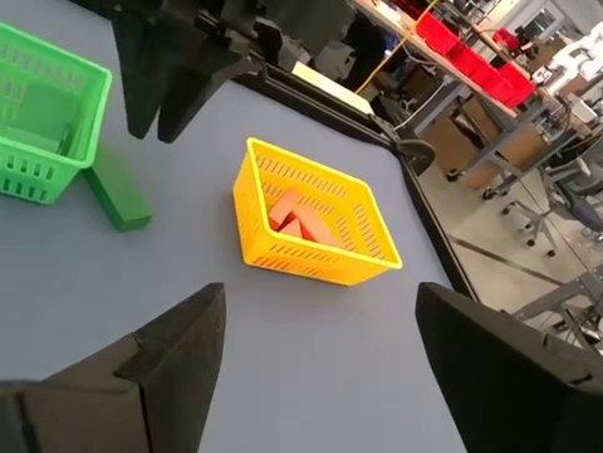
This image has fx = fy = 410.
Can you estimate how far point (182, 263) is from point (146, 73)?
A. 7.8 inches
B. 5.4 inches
B

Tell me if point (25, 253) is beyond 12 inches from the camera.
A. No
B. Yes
A

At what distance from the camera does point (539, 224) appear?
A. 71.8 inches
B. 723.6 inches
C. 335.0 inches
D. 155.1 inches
D

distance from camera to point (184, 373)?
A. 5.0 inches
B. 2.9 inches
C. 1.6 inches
B

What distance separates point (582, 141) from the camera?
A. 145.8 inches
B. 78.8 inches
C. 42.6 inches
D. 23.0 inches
A

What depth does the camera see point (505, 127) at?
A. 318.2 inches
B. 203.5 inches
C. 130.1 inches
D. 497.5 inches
C

